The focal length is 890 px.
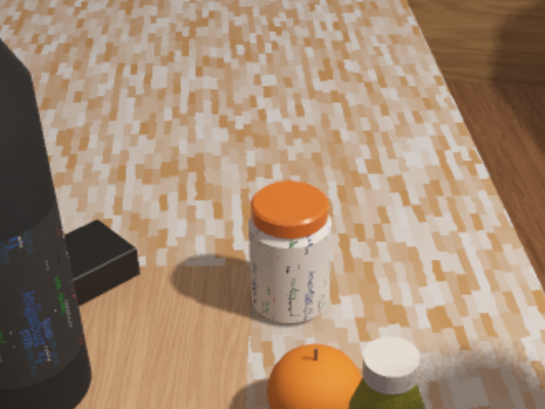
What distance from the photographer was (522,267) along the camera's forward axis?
733 millimetres

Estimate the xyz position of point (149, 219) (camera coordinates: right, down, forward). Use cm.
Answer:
(-10.8, 1.4, 79.8)

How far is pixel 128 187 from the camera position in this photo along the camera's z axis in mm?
840

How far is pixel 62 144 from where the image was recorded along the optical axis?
2.967 feet

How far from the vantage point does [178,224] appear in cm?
79.1

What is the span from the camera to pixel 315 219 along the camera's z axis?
630mm

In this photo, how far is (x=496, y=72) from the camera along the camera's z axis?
109.47 inches

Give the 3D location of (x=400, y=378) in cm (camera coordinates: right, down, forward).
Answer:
(6.6, 8.9, 45.1)

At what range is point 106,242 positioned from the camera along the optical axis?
28.50 inches

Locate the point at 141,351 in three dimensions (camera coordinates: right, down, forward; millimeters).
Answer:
(-96, 109, 660)

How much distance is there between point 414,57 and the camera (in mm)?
1059

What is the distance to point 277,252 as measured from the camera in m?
0.637
